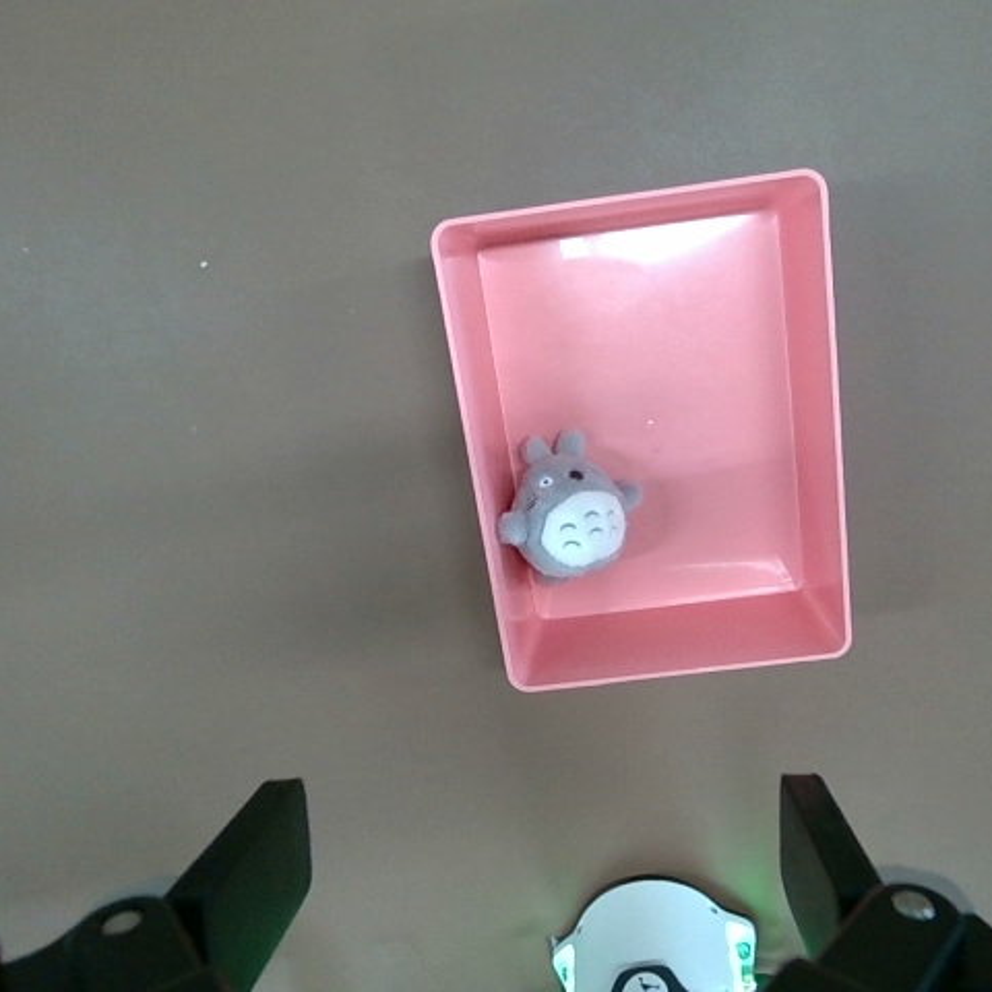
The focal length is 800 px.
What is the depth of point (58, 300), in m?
0.60
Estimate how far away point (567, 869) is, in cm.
72.7
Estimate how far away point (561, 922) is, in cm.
74.5
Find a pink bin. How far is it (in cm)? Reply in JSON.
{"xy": [800, 414], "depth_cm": 58.8}
